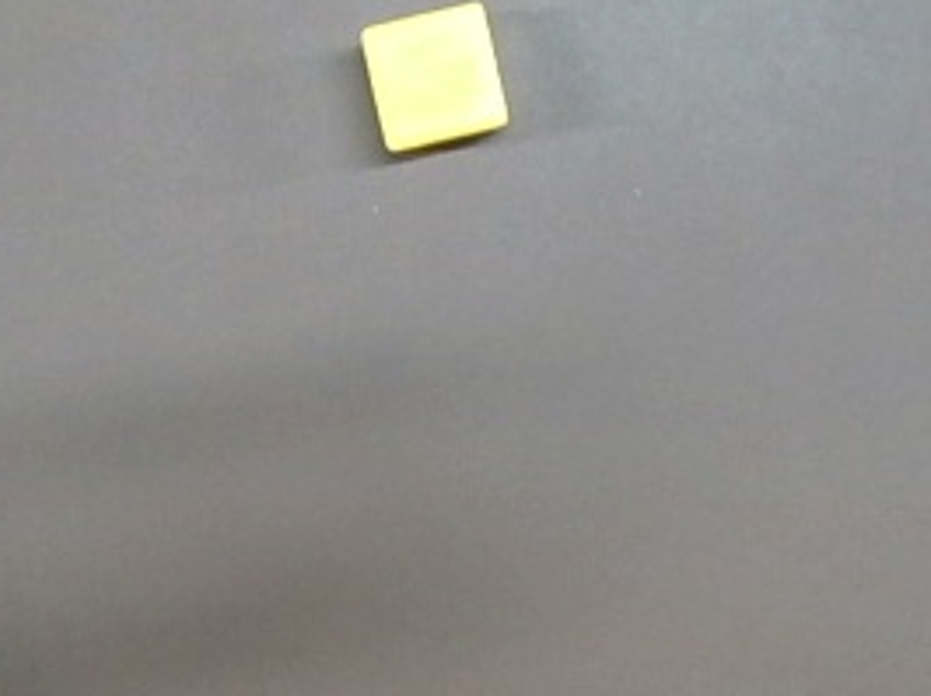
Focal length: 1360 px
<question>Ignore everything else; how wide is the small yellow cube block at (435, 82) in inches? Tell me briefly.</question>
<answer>Around 2.0 inches, I'd say.</answer>
